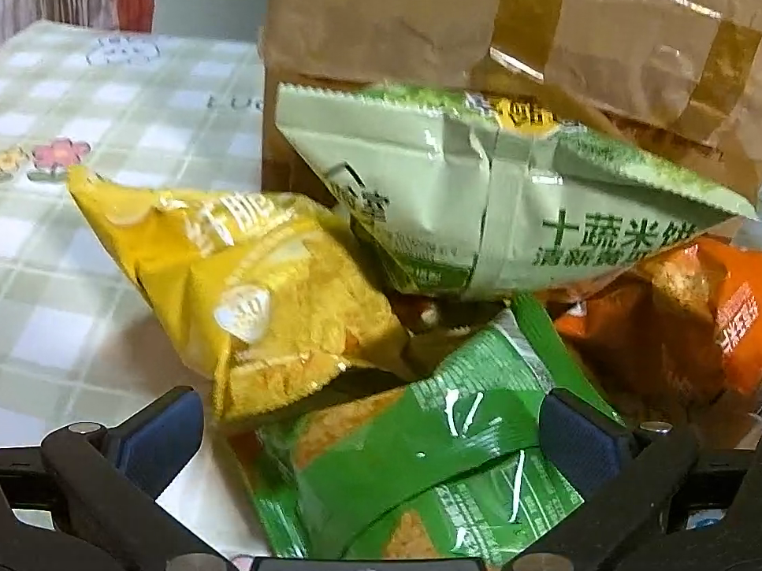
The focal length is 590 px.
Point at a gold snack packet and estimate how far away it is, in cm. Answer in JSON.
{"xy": [255, 287], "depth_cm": 17.9}
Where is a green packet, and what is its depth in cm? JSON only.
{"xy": [479, 198], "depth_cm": 17.7}
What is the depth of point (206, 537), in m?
0.188
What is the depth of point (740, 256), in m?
0.224
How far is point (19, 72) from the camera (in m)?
0.440
